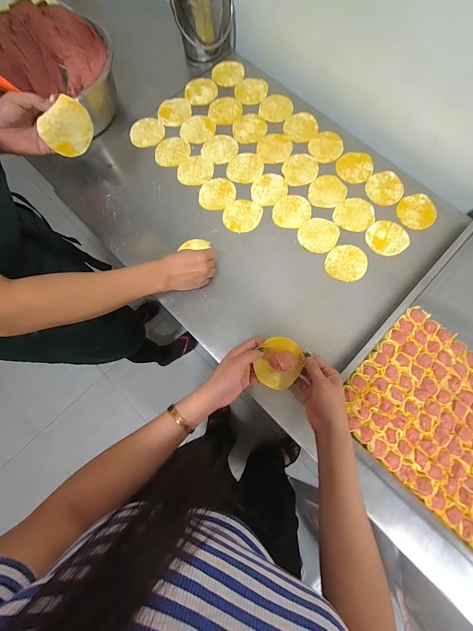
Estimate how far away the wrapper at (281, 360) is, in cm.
42.3
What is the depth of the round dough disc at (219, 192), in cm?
61.3
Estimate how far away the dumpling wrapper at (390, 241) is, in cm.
57.6
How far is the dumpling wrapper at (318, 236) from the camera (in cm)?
58.3
